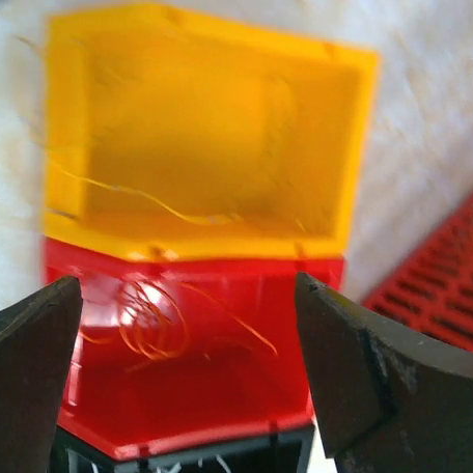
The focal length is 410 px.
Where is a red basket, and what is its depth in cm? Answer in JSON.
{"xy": [134, 408], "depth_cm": 26.3}
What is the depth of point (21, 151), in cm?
24.9
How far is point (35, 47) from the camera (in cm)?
23.8
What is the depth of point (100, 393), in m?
0.271
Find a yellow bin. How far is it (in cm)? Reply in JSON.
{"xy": [205, 134], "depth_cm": 28.2}
